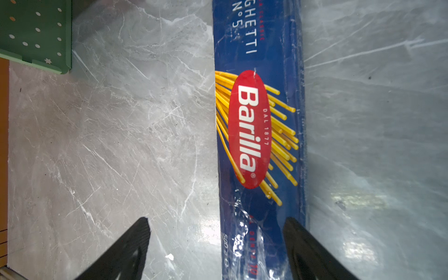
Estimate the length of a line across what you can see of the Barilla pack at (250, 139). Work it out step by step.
True span ~ 6.6 cm
Opposite edges: (217, 140), (304, 138)
Span in the image = sqrt((304 - 217)**2 + (140 - 138)**2) = 87 px
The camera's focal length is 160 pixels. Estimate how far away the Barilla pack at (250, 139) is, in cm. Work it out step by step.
Distance = focal length * true span / span in the image = 160 * 6.6 / 87 = 12.1 cm
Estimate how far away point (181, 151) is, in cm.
19.7
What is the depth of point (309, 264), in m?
0.071
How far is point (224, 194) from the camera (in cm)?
12.6
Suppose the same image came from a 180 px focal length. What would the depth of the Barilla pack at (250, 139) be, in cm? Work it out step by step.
Distance = focal length * true span / span in the image = 180 * 6.6 / 87 = 13.7 cm
